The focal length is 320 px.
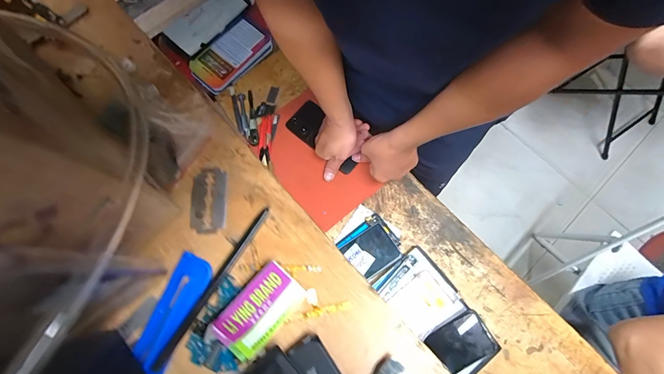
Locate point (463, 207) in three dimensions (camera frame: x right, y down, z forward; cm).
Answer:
(54.3, 8.4, 131.8)

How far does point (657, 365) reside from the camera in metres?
0.482

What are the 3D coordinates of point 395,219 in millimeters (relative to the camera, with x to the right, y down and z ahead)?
(120, 61, 601)

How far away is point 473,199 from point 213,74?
1089mm

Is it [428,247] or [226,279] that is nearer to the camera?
[226,279]

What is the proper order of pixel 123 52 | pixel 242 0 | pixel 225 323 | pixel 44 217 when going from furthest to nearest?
1. pixel 242 0
2. pixel 123 52
3. pixel 225 323
4. pixel 44 217

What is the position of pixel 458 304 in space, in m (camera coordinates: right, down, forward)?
(0.215, 0.200, 0.542)

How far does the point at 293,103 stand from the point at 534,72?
0.442 m

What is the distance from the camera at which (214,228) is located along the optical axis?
0.199 m

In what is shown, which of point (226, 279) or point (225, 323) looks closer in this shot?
point (225, 323)

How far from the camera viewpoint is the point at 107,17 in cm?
24.1

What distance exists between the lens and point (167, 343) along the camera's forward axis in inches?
6.92

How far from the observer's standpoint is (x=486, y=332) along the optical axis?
53.0cm

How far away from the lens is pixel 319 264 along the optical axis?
0.637 feet

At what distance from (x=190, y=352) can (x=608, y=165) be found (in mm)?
1708

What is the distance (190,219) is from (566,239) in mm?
1480

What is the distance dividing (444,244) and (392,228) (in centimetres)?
9.8

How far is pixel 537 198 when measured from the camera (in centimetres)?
132.4

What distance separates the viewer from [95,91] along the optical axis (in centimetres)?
22.4

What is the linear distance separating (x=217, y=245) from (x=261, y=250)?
1.08 inches

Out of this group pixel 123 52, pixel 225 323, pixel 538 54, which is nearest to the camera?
pixel 225 323

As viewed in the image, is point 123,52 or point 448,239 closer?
point 123,52

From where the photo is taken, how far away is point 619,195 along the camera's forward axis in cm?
139.0
